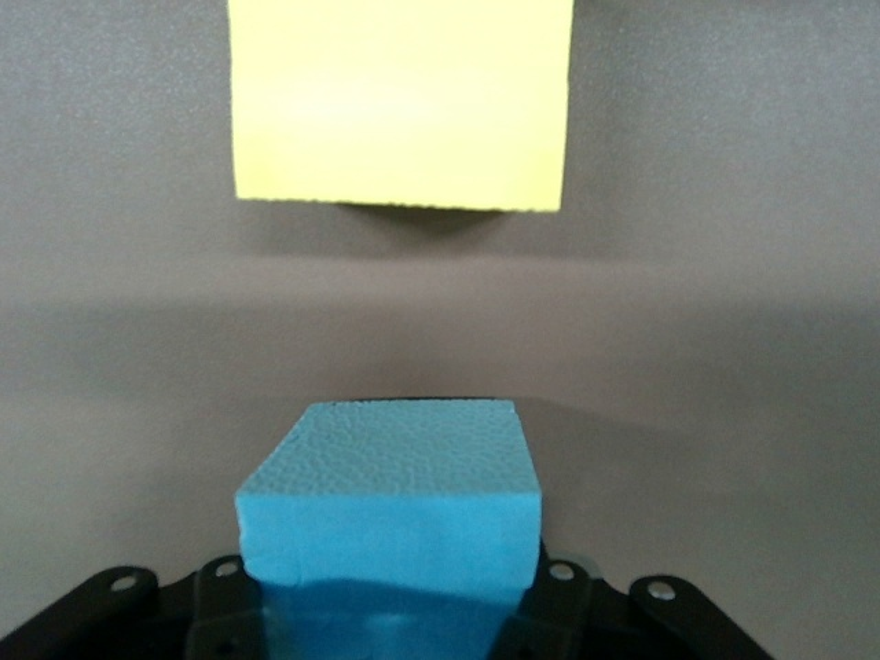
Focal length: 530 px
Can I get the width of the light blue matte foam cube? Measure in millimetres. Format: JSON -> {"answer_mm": 61}
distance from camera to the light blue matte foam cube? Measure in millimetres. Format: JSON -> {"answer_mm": 106}
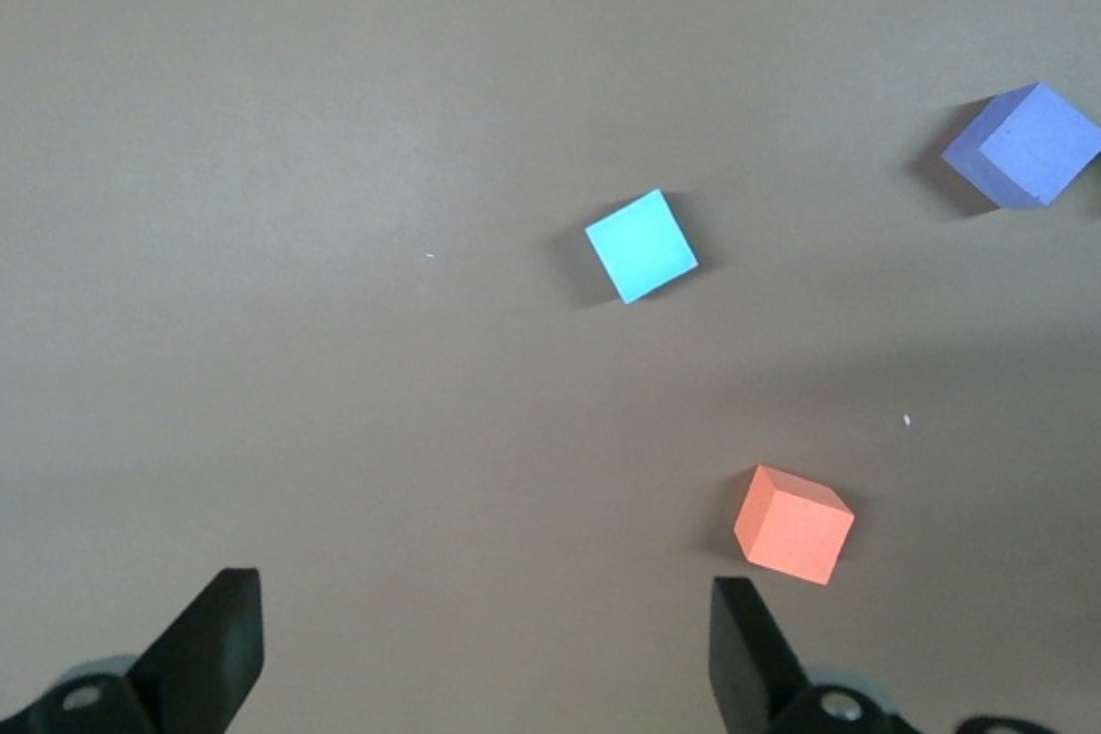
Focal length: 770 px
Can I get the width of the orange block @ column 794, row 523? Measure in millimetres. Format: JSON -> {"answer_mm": 78}
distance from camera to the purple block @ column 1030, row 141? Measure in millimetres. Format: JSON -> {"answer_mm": 511}
